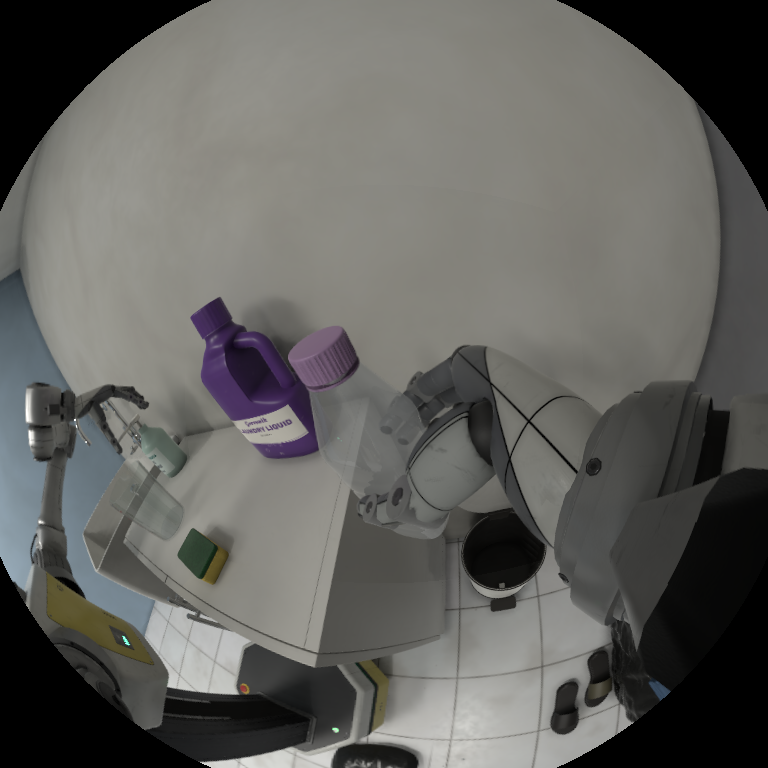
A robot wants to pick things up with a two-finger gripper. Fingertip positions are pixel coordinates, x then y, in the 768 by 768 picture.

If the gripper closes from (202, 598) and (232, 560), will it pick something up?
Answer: No

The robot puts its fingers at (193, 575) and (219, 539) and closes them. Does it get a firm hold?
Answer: Yes

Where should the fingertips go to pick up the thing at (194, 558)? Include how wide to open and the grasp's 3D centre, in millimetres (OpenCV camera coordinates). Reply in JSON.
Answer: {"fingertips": [[202, 584], [218, 538]], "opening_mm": 88, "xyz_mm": [-271, 275, 260]}

